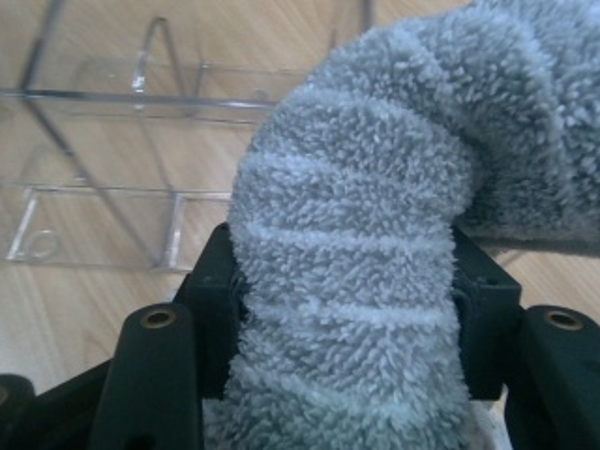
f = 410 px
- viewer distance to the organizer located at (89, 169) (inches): 9
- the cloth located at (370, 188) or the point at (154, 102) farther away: point at (154, 102)
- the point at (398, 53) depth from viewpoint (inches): 3
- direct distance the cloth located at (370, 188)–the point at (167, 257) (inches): 6
